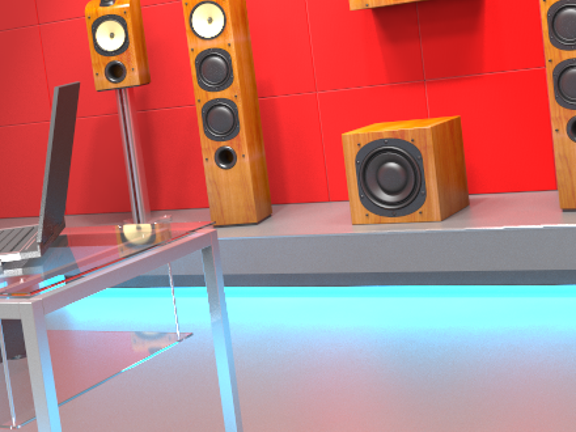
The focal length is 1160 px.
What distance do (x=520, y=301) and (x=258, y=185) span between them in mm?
1294

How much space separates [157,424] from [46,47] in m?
3.15

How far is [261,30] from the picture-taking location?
17.4ft

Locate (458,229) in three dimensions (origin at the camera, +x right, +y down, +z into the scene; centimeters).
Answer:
(60, 5, 425)

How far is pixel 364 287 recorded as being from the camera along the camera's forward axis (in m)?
4.65

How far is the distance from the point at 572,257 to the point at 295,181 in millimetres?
1614

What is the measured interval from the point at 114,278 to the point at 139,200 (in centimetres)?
337

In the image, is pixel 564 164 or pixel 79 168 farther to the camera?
pixel 79 168

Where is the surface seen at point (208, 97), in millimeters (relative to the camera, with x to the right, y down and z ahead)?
(-331, -497, 4858)

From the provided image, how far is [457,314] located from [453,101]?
1.24 m

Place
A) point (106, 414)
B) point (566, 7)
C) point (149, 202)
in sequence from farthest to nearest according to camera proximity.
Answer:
point (149, 202) > point (566, 7) > point (106, 414)

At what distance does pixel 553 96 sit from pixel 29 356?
9.85ft

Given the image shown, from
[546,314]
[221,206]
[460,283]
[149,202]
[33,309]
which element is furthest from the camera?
[149,202]

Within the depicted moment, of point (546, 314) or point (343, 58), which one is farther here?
point (343, 58)

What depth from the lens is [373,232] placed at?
4390 millimetres

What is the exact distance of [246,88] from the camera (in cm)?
490

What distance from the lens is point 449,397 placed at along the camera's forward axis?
10.5 ft

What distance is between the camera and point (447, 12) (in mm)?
4929

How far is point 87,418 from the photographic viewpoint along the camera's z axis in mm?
3325

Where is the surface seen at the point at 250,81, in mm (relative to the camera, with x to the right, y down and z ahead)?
(-160, -571, 4953)

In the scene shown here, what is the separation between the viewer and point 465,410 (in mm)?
3074

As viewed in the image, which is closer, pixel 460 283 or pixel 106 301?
pixel 460 283

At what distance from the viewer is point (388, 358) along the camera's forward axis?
3.63 metres
